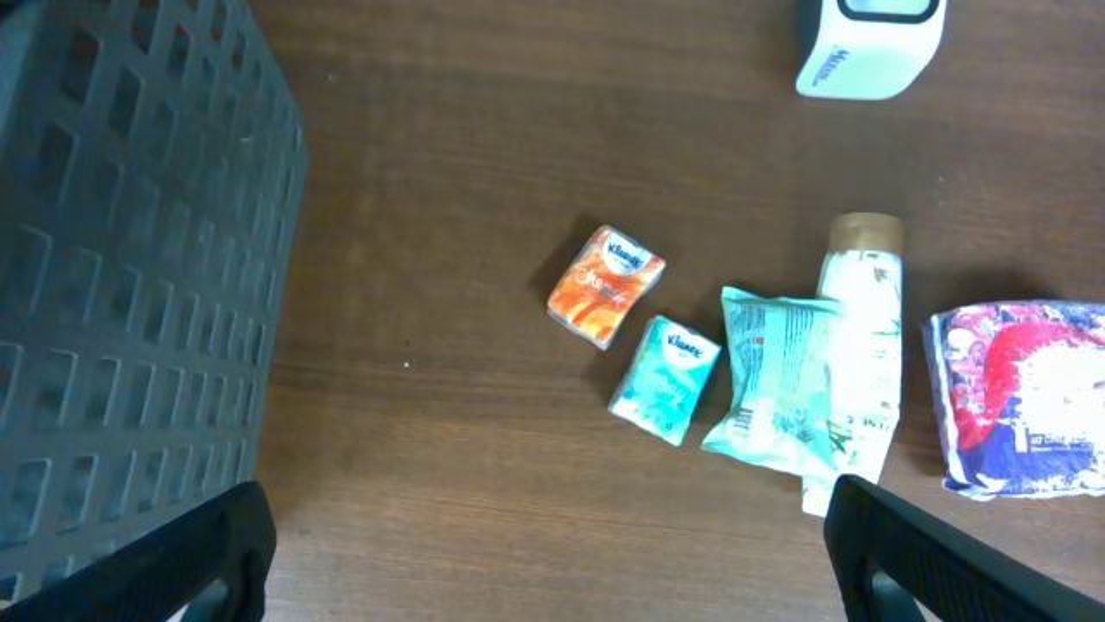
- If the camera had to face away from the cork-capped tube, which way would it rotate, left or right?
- Left
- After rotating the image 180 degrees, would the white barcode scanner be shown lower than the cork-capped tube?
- Yes
